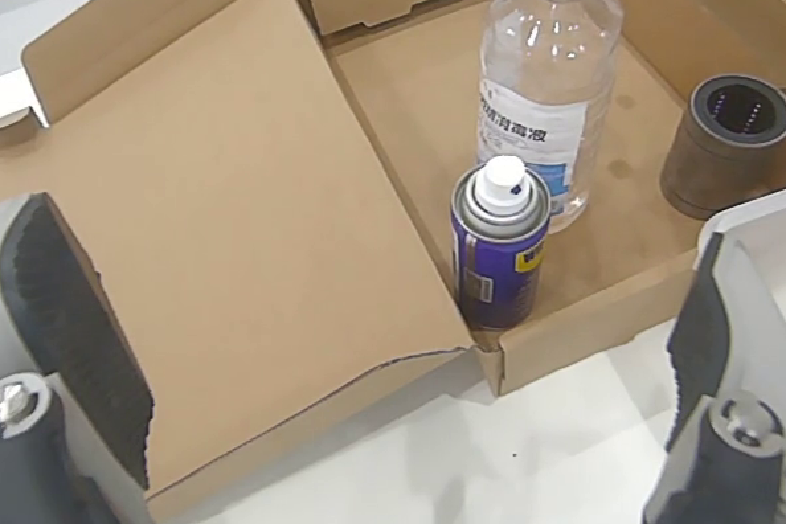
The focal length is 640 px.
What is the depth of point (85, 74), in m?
0.447
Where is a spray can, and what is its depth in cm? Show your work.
Pixel: (498, 257)
Opposite edges: (453, 244), (544, 244)
Size in pixels = 544 − 453 = 91 px
Real size ≈ 4.0 cm
Distance = focal length × real size ÷ size in pixels = 640 × 4.0 ÷ 91 = 28.1 cm
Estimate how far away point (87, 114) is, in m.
0.447
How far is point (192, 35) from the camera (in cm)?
44.2
